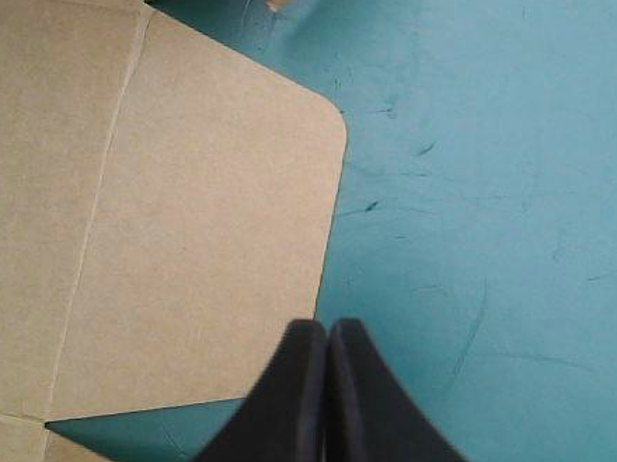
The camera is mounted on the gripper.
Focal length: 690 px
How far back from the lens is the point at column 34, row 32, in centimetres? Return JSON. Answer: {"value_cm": 29.5}
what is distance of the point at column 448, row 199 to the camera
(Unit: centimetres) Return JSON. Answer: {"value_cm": 27.9}
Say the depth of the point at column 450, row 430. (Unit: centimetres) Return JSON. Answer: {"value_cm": 27.0}
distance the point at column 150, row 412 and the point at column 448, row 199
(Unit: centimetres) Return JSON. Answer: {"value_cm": 14.4}
